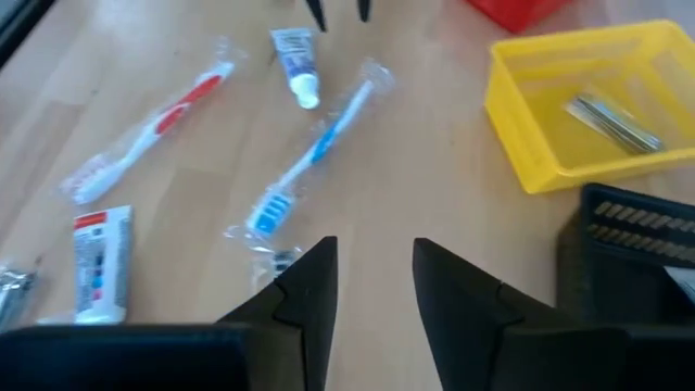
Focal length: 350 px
| fingers-to-silvery sachet at (614, 120) vertical offset, gripper frame | up by 0.5 in |
| required lateral move for the red toothbrush at (152, 124) | left |
| fingertip approach offset of the red toothbrush at (152, 124) | 7.0 in |
| vertical end effector jog to the red toothbrush at (152, 124) in wrist frame | up by 0.4 in |
| lateral correction for the silvery sachet at (614, 120) | right by 8.4 in |
| approach-axis distance from the gripper tips to the silvery sachet at (614, 120) | 7.9 in |
